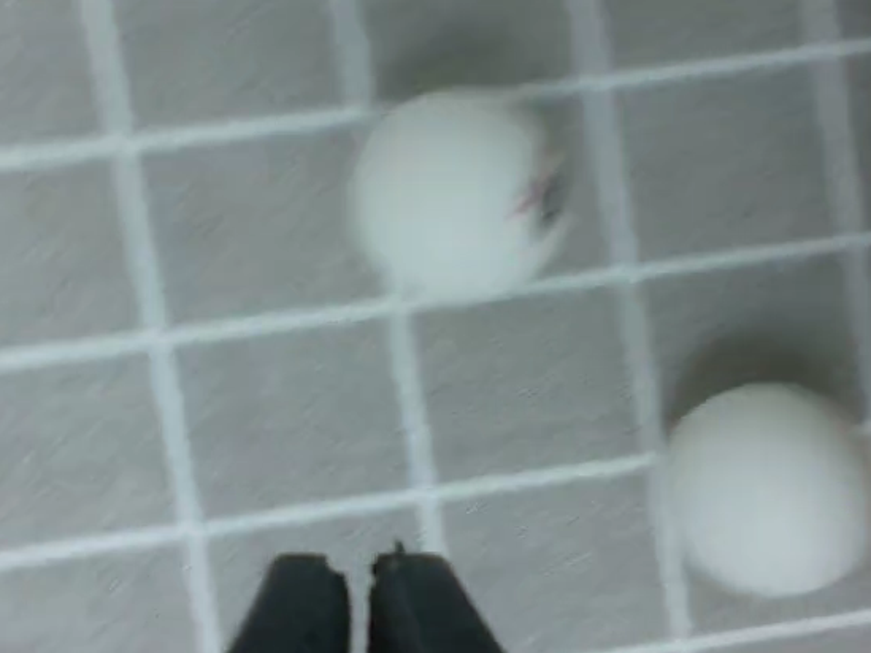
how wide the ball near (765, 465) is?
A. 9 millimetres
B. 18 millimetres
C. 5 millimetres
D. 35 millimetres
D
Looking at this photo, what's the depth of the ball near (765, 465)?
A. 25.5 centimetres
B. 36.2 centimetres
A
